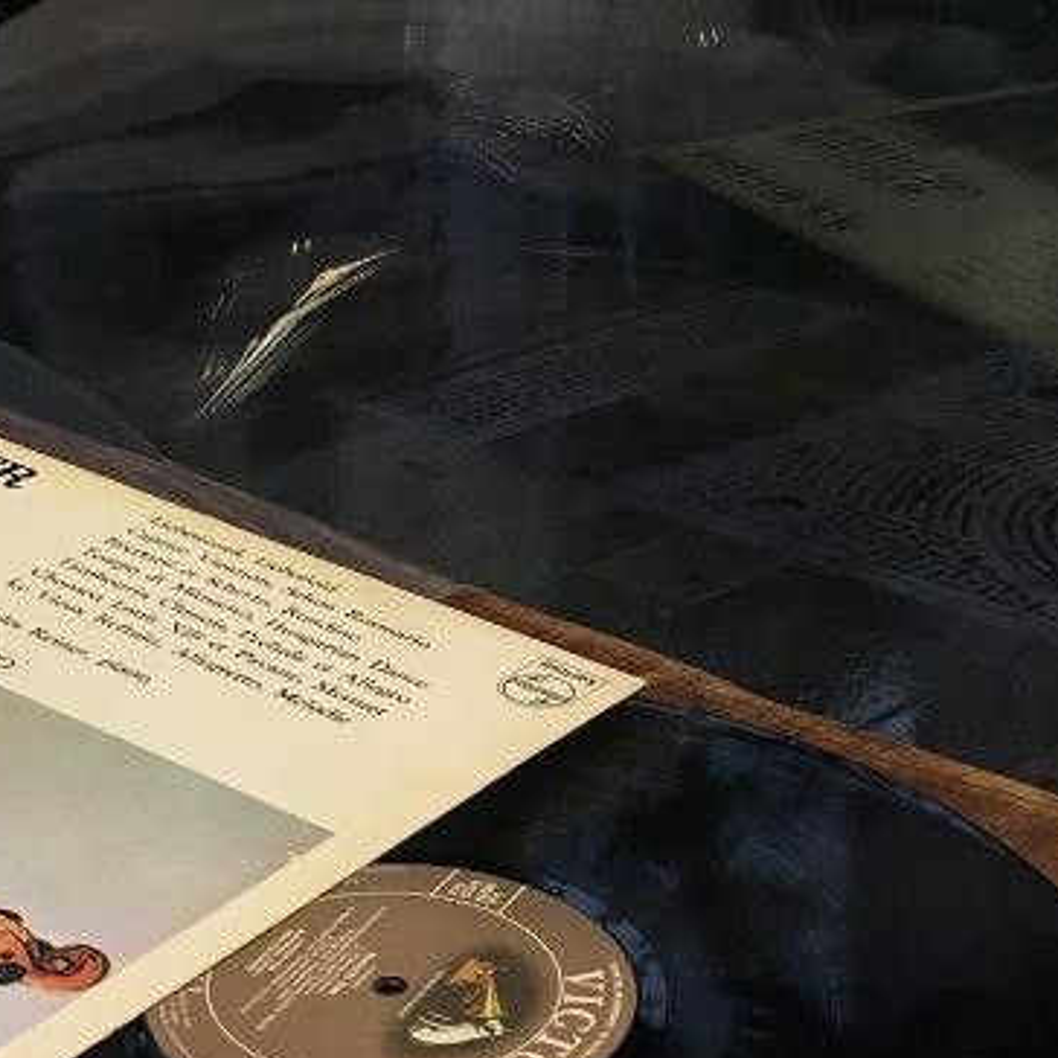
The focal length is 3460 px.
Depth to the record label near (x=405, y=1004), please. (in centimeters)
It's roughly 72.7 cm from the lens.
